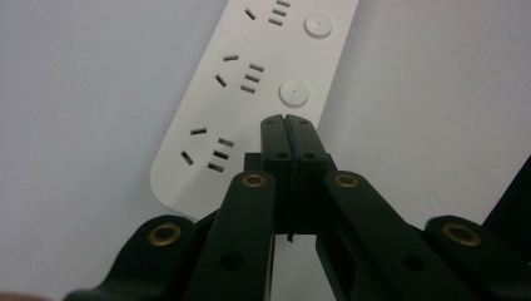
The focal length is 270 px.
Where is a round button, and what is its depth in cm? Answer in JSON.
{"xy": [293, 88], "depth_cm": 13.5}
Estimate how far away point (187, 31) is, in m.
0.175
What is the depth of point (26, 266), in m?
0.140
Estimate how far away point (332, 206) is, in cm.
7.1
